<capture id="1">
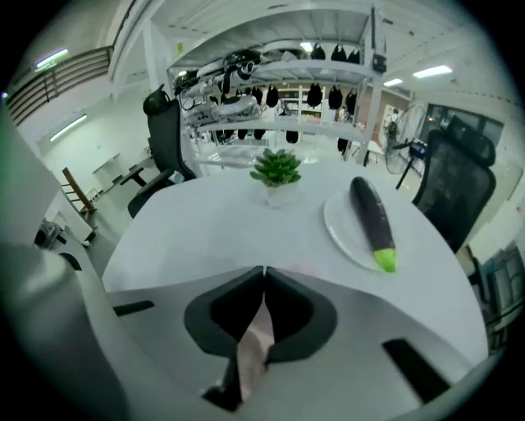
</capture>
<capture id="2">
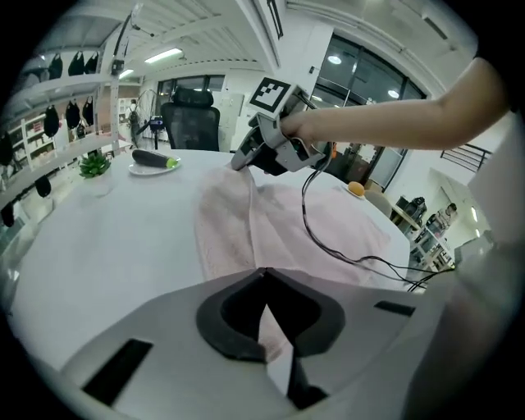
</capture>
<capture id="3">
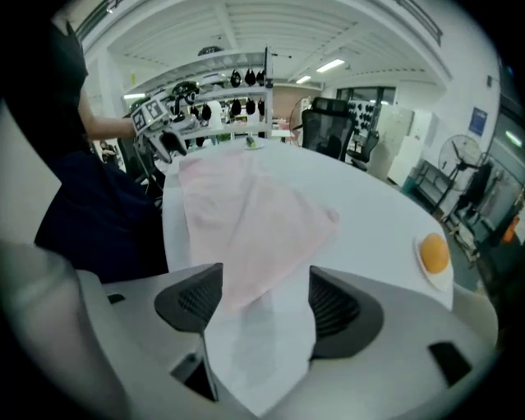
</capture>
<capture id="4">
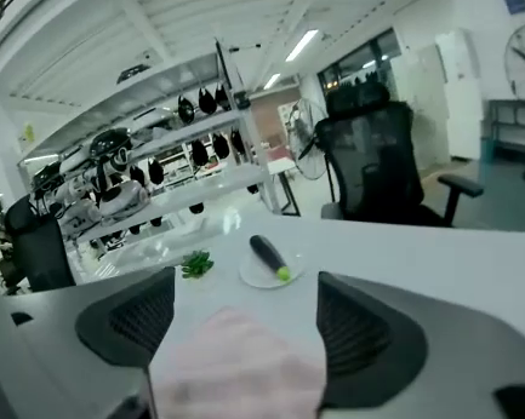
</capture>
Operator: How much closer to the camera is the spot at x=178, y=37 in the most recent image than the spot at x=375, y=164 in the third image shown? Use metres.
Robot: 0.713 m
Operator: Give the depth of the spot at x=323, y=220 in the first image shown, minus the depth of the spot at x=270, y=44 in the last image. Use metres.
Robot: -2.383 m
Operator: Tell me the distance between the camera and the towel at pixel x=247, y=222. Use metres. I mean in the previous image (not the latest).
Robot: 0.248 m
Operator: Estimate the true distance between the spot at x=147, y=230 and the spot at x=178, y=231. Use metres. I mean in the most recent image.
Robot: 0.404 m
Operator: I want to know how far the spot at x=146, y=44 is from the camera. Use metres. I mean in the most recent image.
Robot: 1.419 m
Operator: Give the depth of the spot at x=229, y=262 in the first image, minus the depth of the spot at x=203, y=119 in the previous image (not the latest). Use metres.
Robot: -1.365 m
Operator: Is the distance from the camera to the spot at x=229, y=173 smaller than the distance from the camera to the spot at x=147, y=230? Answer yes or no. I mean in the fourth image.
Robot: yes
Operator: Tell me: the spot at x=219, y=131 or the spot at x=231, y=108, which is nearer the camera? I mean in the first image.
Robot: the spot at x=231, y=108
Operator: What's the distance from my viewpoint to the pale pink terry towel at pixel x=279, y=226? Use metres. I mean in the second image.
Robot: 0.225 m
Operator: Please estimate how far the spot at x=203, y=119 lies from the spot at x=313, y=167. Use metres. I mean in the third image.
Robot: 1.959 m
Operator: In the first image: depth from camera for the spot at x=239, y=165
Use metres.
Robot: 1.212 m
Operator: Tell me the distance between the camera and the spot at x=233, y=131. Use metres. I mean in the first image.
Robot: 1.706 m
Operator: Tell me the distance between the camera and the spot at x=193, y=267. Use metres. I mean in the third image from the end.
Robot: 0.127 m
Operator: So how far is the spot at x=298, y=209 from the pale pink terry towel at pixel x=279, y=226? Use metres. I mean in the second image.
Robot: 0.092 m
